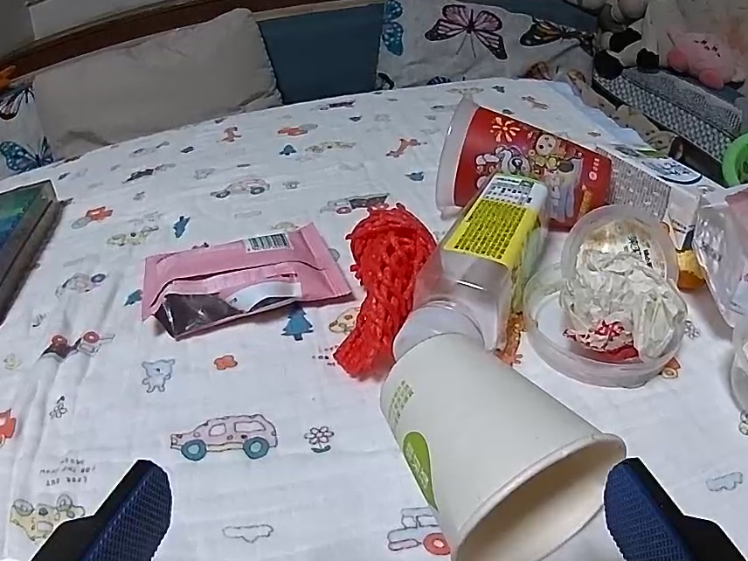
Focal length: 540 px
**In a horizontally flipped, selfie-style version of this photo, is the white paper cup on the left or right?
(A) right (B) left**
B

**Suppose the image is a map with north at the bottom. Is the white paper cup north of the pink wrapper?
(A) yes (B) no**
A

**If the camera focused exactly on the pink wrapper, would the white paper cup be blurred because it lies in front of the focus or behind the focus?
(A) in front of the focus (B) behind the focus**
A

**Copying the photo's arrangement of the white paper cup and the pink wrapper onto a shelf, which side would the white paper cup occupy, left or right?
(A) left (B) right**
B

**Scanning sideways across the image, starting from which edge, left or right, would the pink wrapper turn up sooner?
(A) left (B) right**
A

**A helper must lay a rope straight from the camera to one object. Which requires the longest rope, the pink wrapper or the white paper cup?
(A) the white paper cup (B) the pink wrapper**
B

